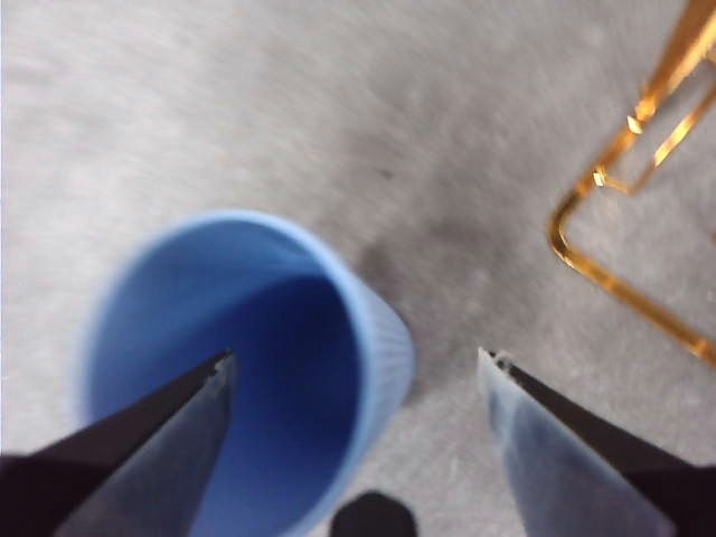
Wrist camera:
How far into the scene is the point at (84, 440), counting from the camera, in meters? Roughly 0.083 m.
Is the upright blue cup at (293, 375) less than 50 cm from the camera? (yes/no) Yes.
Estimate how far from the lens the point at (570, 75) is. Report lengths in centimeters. I'd say 21.7 cm.
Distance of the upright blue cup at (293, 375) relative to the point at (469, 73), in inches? About 6.2 in, straight-line.
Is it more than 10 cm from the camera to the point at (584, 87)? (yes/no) Yes.
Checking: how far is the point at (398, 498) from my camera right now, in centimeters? The camera is 21.0 cm from the point at (398, 498).
